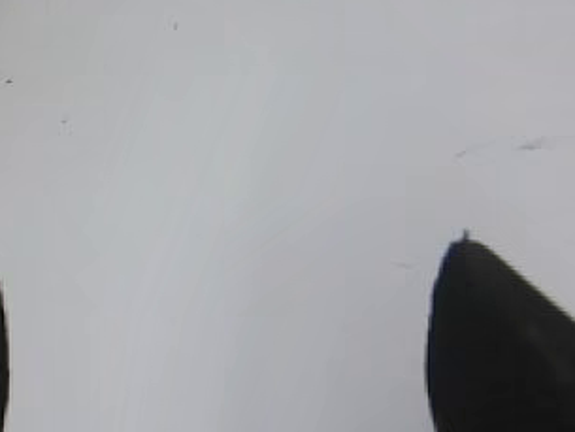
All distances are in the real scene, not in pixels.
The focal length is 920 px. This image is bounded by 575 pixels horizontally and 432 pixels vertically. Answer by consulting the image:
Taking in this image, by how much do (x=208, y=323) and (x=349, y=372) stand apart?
0.057 m

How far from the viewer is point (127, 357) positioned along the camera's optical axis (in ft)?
1.168

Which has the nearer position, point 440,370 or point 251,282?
point 440,370

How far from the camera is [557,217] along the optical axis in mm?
393

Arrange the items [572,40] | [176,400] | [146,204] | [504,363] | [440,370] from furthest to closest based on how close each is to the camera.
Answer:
1. [572,40]
2. [146,204]
3. [176,400]
4. [440,370]
5. [504,363]

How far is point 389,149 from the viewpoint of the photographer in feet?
1.333

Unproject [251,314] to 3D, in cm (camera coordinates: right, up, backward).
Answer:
(-1.4, -3.8, -36.6)

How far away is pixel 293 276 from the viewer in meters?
0.375

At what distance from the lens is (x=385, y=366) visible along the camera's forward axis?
0.358 m

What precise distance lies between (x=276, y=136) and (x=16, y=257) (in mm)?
122

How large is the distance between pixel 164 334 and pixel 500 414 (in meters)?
0.271

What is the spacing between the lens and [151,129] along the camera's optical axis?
40.8cm

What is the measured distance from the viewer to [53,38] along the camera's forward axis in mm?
432

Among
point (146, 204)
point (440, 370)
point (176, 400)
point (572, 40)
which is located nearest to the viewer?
point (440, 370)

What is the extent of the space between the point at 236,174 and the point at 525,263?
12.3 centimetres

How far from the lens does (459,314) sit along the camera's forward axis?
11.0 centimetres

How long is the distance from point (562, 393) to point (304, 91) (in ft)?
1.122

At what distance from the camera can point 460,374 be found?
0.366ft

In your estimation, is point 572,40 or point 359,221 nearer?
point 359,221

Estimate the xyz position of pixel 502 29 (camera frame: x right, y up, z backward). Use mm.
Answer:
(102, 89, -442)

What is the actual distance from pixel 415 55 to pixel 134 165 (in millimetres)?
142

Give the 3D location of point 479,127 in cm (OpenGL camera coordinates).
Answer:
(8.5, 3.9, -41.4)
